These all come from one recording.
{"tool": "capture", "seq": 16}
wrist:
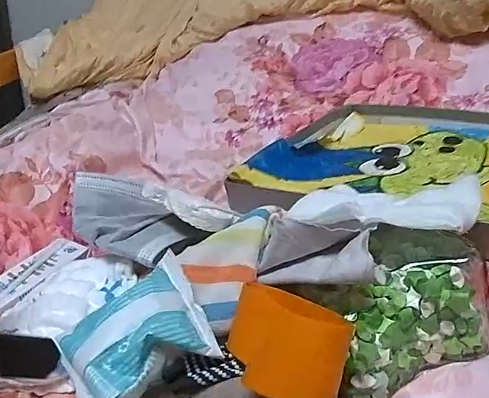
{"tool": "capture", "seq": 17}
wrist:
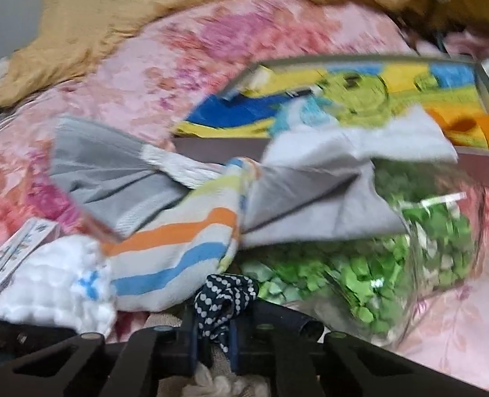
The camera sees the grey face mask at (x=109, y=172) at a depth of 8.2 inches.
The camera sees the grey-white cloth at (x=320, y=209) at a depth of 6.7 inches.
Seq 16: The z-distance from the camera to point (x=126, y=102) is 29.5 inches.
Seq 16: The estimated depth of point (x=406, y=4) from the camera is 29.6 inches.
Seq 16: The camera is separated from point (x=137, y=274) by 13.2 inches.
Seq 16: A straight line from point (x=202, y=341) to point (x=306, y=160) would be 14.2 inches long.
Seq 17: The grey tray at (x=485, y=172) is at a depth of 8.5 inches.
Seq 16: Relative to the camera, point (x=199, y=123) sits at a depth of 29.1 inches.
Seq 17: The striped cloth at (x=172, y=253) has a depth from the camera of 6.8 inches.
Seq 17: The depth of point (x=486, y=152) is 8.2 inches.
